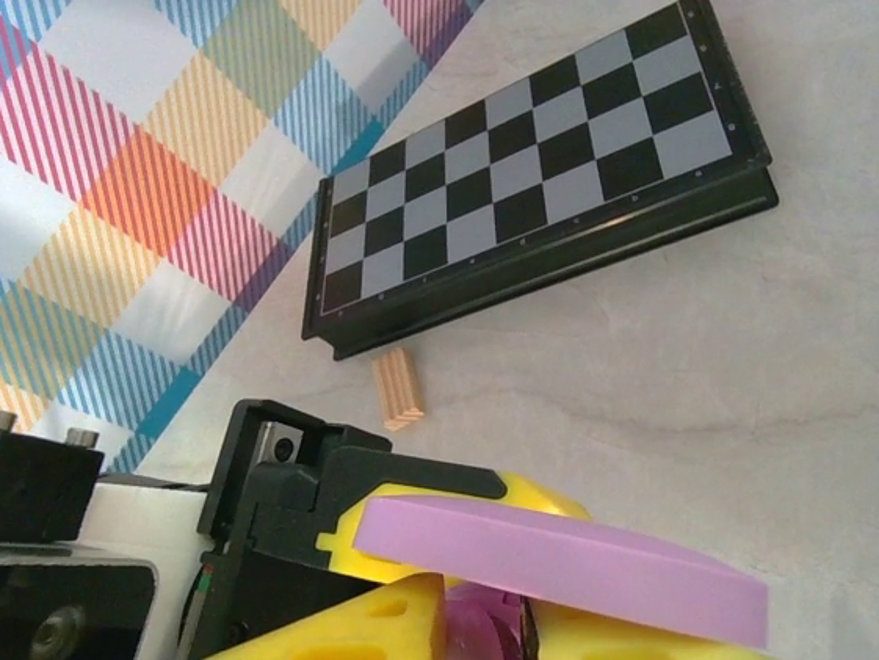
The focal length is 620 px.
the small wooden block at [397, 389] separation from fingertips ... 37 cm
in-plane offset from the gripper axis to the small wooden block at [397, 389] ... left 6 cm / down 14 cm
